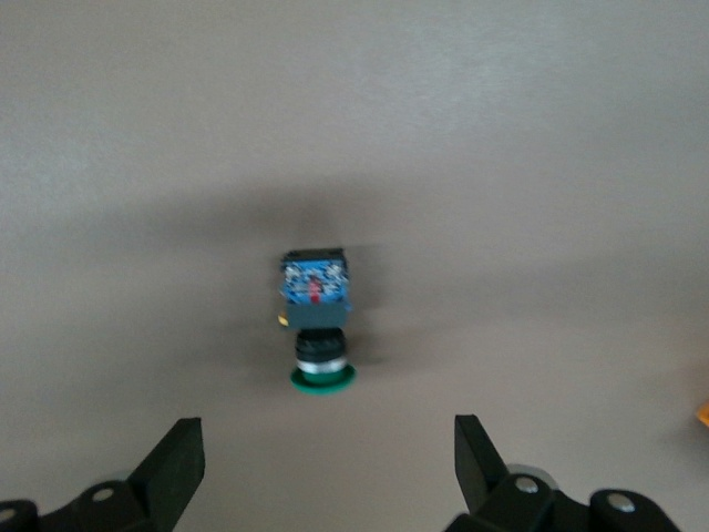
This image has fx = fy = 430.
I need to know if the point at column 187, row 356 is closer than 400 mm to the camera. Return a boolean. true
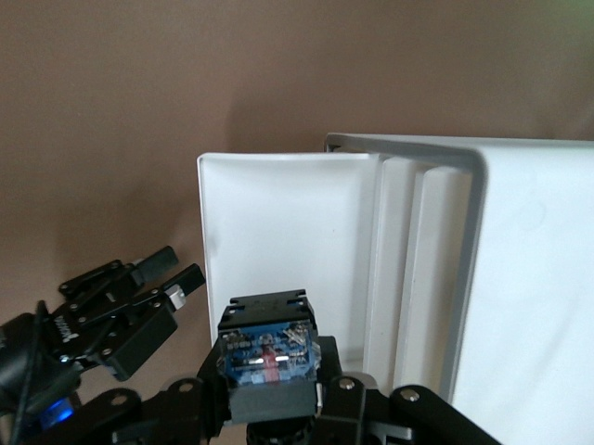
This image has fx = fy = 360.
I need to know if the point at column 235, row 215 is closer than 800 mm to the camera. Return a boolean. true
